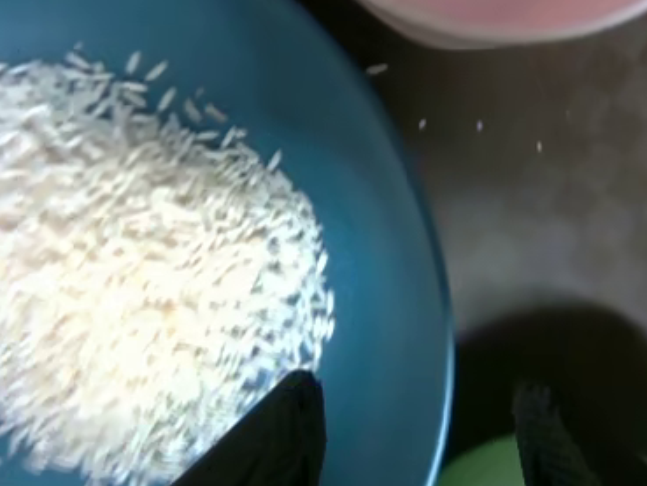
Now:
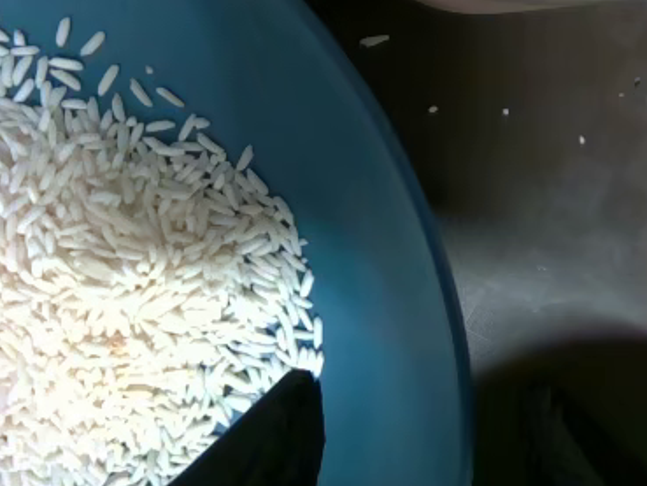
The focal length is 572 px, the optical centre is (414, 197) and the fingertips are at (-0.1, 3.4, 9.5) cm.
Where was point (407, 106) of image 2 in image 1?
[403, 119]
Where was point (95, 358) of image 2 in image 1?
[151, 322]
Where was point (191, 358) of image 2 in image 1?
[228, 323]
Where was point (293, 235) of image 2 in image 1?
[312, 222]
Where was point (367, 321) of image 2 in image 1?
[371, 288]
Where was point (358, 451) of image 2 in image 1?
[360, 402]
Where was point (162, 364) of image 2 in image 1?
[204, 327]
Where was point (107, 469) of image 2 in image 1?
[154, 418]
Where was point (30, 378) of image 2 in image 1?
[98, 337]
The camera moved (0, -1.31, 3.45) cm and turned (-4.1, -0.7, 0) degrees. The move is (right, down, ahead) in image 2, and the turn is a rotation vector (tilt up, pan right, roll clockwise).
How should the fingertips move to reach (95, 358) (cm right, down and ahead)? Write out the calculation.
Same point in image 1: (151, 322)
Lens distortion: small
Corrected for the turn = (151, 322) rotated by (4.1, 0.7, 0) degrees = (163, 279)
Shift in y = 279 - 358 = -79 px
Pixels from centre = 279 - 197 = 82 px
Depth = (focal length * move down - pixels from centre * move ahead) / shift = (572 * (-1.31) - 82 * 3.45) / (-79) = (-749.32 - 282.9) / (-79) = -1032.22 / (-79) = 13.1 cm
Right of the camera = (x - centre x) * depth / focal length = (95 - 414) * 13.1 / 572 = -7.3 cm
Down from the camera = (y - centre y) * depth / focal length = (358 - 197) * 13.1 / 572 = 3.7 cm
From the fingertips = (right, down, depth) - fingertips = (-7.3, 3.7, 13.1) - (-0.1, 3.4, 9.5) = (-7.2, 0.3, 3.6) cm
Would closing now pinch that exact spot? no
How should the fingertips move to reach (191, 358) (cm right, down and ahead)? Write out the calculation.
Same point in image 1: (228, 323)
Lens distortion: small
Corrected for the turn = (228, 323) rotated by (4.1, 0.7, 0) degrees = (238, 280)
Shift in y = 280 - 358 = -78 px
Pixels from centre = 280 - 197 = 83 px
Depth = (focal length * move down - pixels from centre * move ahead) / shift = (572 * (-1.31) - 83 * 3.45) / (-78) = (-749.32 - 286.35) / (-78) = -1035.67 / (-78) = 13.3 cm
Right of the camera = (x - centre x) * depth / focal length = (191 - 414) * 13.3 / 572 = -5.2 cm
Down from the camera = (y - centre y) * depth / focal length = (358 - 197) * 13.3 / 572 = 3.7 cm
From the fingertips = (right, down, depth) - fingertips = (-5.2, 3.7, 13.3) - (-0.1, 3.4, 9.5) = (-5.1, 0.3, 3.8) cm
Would closing now pinch that exact spot? no
